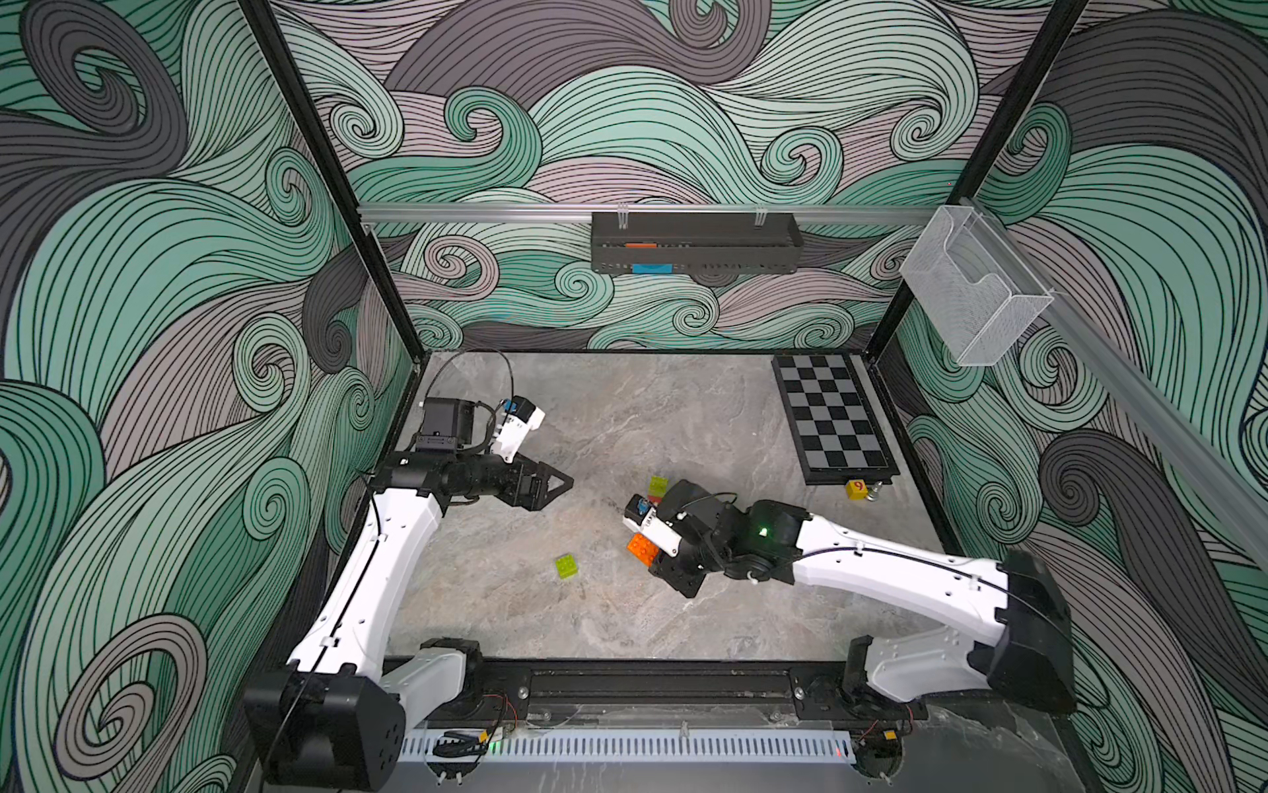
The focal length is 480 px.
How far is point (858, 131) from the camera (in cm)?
86.7
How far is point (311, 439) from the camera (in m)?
0.861
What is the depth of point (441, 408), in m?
0.601
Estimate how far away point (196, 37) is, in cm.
63.2
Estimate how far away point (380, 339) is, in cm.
111.3
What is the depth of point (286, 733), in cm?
37.8
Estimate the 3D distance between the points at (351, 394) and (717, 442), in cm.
77.9
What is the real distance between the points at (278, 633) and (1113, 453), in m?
1.283
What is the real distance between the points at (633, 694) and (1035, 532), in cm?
71.1
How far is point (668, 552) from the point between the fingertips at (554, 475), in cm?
21.6
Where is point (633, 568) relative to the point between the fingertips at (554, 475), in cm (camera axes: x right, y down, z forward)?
12.6, 19.3, 12.5
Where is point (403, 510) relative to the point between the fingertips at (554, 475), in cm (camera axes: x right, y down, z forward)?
-11.8, -0.9, -26.1
